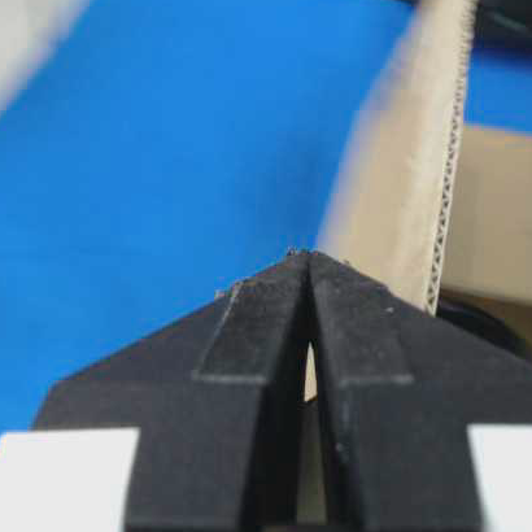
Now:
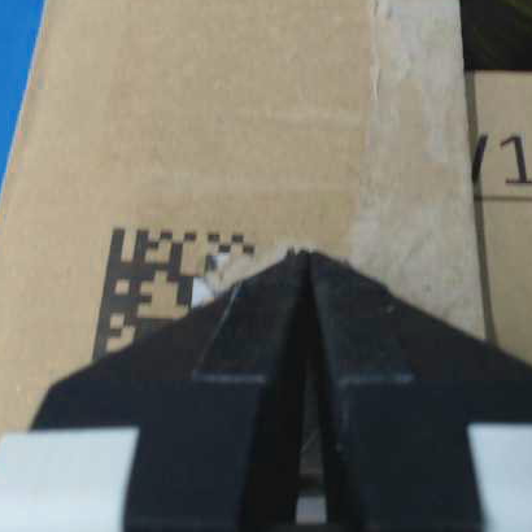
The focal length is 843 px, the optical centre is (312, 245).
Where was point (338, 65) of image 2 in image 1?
hidden
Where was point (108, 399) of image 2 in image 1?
on the gripper
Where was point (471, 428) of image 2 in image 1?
on the gripper
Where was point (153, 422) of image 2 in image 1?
on the gripper
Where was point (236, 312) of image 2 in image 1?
on the gripper
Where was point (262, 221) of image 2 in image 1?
hidden
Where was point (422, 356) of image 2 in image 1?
on the gripper
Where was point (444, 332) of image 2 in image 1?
on the gripper
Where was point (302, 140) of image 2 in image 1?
hidden
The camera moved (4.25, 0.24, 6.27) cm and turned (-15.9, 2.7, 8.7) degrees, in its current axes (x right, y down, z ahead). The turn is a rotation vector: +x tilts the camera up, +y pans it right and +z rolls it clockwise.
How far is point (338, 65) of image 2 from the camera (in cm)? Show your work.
In image 1: hidden, so can't triangulate
Depth ≈ 20.4 cm
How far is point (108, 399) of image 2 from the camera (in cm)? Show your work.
In image 1: it moves with the camera, so can't triangulate
Depth ≈ 9.2 cm
